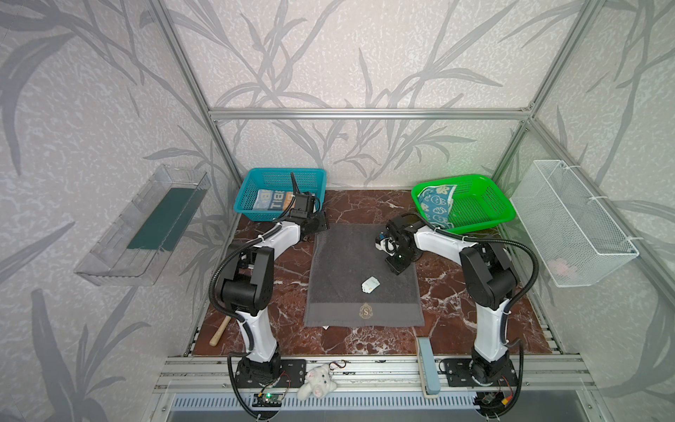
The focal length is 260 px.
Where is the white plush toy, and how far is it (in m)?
(319, 381), 0.707 m
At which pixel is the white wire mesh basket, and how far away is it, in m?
(577, 238), 0.645 m
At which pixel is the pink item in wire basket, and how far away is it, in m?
(559, 266), 0.738 m
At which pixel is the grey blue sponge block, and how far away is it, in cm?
(431, 377), 69.8 cm
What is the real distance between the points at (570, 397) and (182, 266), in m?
1.228
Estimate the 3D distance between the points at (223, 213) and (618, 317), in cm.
135.8
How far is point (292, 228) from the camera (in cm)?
68.1
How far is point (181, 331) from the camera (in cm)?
84.1
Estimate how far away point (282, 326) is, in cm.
84.1
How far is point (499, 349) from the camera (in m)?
0.628
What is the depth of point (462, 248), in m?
0.567
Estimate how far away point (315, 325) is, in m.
0.840
